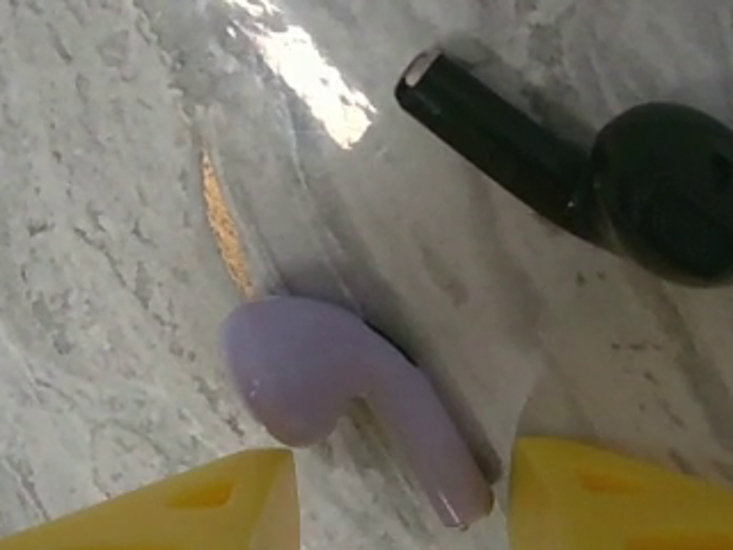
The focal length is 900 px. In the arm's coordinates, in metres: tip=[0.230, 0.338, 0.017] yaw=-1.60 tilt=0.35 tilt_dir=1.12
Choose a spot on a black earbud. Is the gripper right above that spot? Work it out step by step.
Black earbud: pixel (667, 193)
Spot straight below the gripper: (406, 478)
Offset right in the image ≈ 0.024 m
Offset up in the image ≈ 0.038 m
Image right, in the arm's axes = (cos(yaw), sin(yaw)) = (cos(-1.60), sin(-1.60)) = (-0.029, -1.000)
Image up, in the arm's axes = (-sin(yaw), cos(yaw)) = (1.000, -0.029)
Move = offset right * image right + offset up * image up = 0.024 * (-0.029, -1.000) + 0.038 * (1.000, -0.029) = (0.037, -0.025) m
Target = tip + move = (0.230, 0.338) + (0.037, -0.025) = (0.267, 0.313) m
Length of the move = sqrt(0.037^2 + (-0.025)^2) = 0.045 m
Lined up (within 0.02 m)? 0.045 >= 0.02, so no
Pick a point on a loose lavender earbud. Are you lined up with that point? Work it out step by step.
Loose lavender earbud: pixel (335, 383)
Spot straight below the gripper: (406, 478)
Offset right in the image ≈ -0.007 m
Offset up in the image ≈ 0.012 m
Image right, in the arm's axes = (cos(yaw), sin(yaw)) = (cos(-1.60), sin(-1.60)) = (-0.029, -1.000)
Image up, in the arm's axes = (-sin(yaw), cos(yaw)) = (1.000, -0.029)
Move = offset right * image right + offset up * image up = -0.007 * (-0.029, -1.000) + 0.012 * (1.000, -0.029) = (0.012, 0.007) m
Target = tip + move = (0.230, 0.338) + (0.012, 0.007) = (0.242, 0.345) m
Length of the move = sqrt(0.012^2 + 0.007^2) = 0.014 m
Lined up (within 0.02 m)? 0.014 < 0.02, so yes
